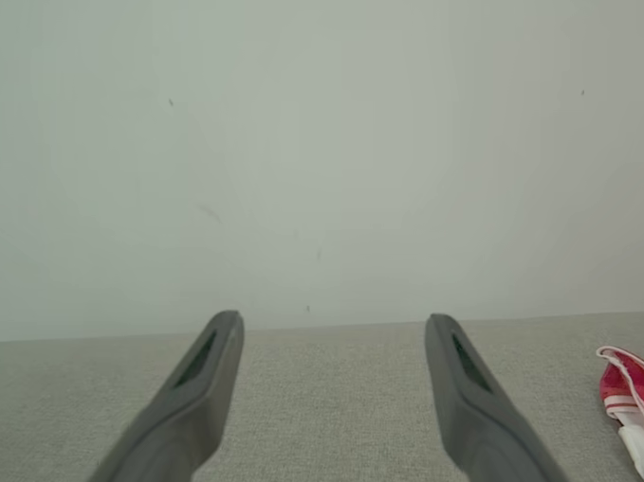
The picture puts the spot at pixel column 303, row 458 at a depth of 279 millimeters.
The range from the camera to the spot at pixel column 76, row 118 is 695 millimeters.
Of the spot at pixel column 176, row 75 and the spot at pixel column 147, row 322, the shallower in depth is the spot at pixel column 176, row 75.
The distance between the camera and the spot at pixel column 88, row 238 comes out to 755 millimeters.
